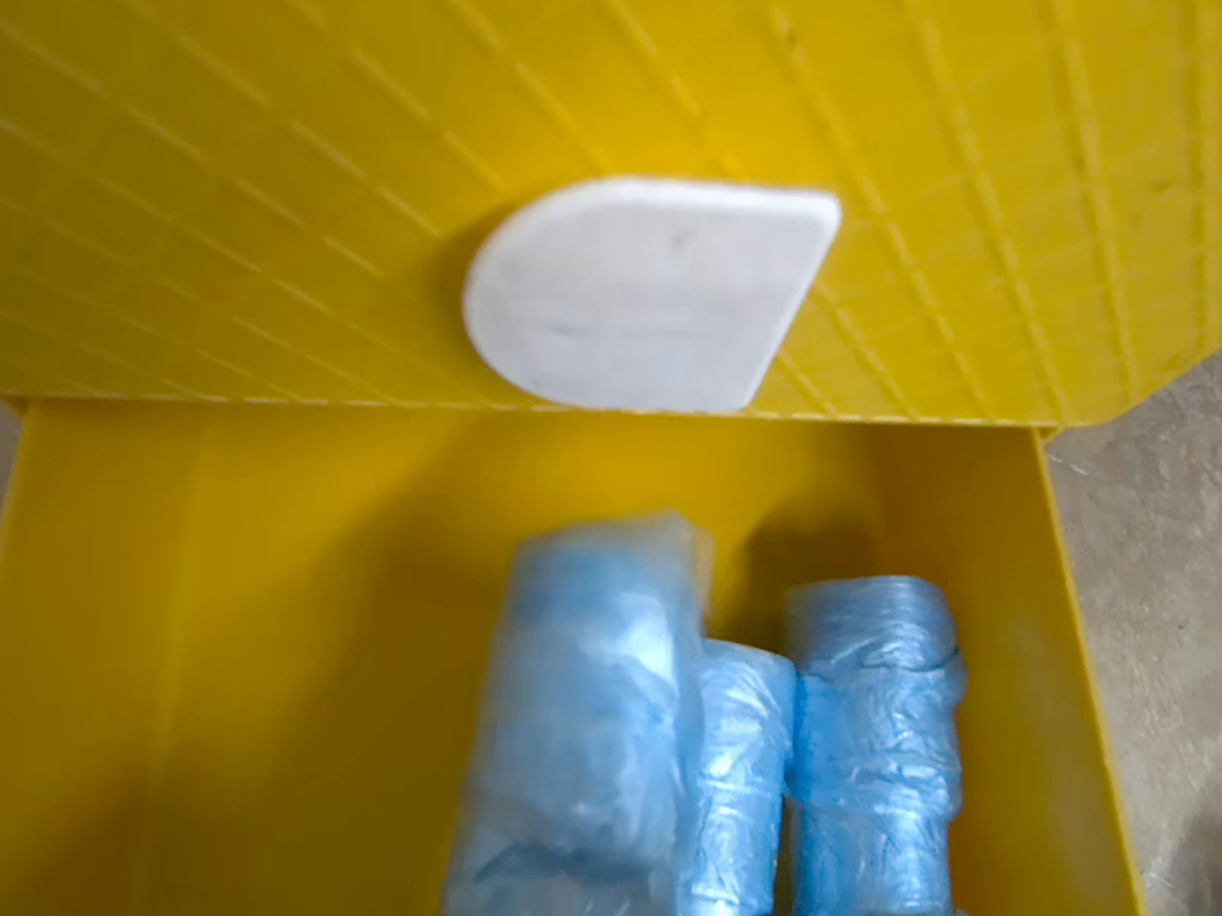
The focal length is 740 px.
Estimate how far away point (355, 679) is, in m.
0.170
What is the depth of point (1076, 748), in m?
0.132
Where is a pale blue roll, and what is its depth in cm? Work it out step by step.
Position in the image: (558, 885)
Endpoints: (453, 860), (673, 869)
Span in pixels = sqrt((673 - 453)^2 + (869 - 860)^2) = 220 px
Physical span: about 3.2 cm
Distance = focal length * physical span / span in pixels = 740 * 3.2 / 220 = 10.8 cm
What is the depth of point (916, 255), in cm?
8.8
